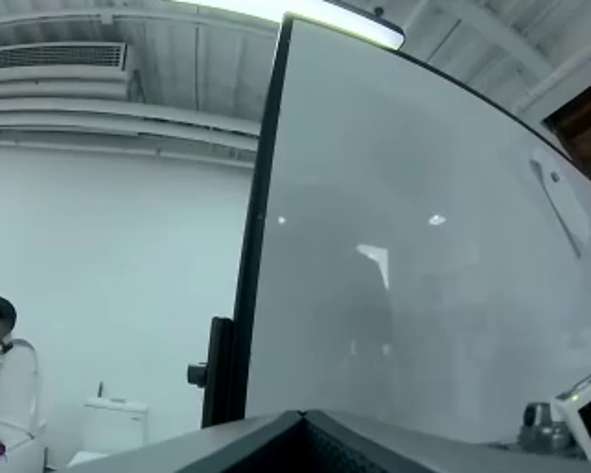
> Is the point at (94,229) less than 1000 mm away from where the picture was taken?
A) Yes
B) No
B
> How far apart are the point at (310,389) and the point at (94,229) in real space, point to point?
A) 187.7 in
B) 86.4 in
B
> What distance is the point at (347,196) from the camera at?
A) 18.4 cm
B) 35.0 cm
B
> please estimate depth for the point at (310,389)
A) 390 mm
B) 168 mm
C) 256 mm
C
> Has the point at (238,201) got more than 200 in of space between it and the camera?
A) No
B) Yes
A
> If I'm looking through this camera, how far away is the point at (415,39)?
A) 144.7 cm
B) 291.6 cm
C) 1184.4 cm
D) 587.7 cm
A
